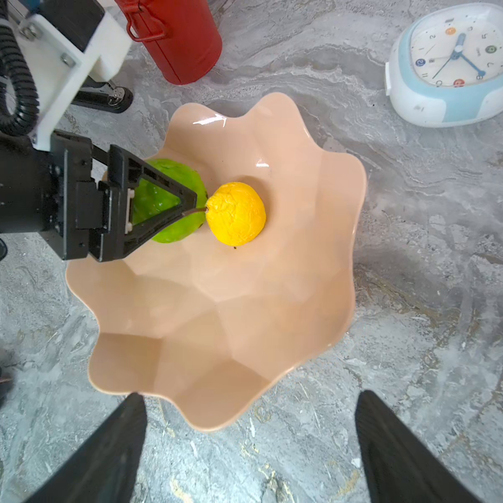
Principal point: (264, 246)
> What is the position of the lime-green ball in inches, measured from the camera along the axes x forward, y left, z up?
(8.8, 3.0, 1.4)
